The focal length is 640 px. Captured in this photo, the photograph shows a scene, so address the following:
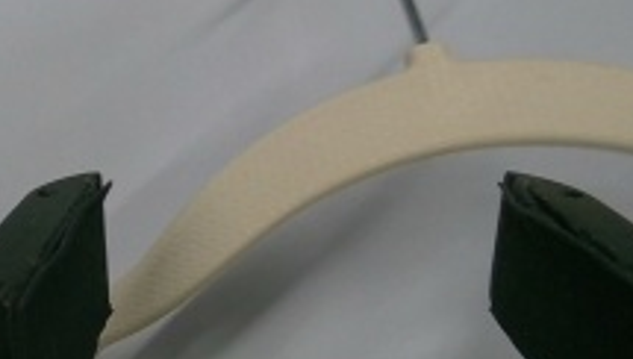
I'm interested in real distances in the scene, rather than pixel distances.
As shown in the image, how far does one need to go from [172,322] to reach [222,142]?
4.9 cm

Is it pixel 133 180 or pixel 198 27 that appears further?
pixel 198 27

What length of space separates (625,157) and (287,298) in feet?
0.317

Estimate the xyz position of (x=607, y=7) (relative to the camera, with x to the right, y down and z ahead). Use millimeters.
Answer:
(85, -51, 201)

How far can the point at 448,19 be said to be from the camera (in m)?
0.193

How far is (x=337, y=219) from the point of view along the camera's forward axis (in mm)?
160

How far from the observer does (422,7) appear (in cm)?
19.5

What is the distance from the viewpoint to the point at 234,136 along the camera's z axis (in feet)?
0.550

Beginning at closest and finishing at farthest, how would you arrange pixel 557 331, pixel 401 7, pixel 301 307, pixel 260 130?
1. pixel 557 331
2. pixel 301 307
3. pixel 260 130
4. pixel 401 7

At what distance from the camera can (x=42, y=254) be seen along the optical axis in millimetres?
73

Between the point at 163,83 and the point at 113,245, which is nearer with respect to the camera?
the point at 113,245

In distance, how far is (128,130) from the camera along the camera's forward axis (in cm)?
16.5

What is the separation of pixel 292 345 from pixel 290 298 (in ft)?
0.036

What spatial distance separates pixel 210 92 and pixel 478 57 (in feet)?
0.251

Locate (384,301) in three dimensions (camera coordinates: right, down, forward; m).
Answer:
(0.015, 0.028, 0.151)

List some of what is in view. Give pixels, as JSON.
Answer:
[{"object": "curved shoulder", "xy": [496, 116]}]

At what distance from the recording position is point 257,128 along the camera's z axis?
169mm

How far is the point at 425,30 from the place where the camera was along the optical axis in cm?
19.0
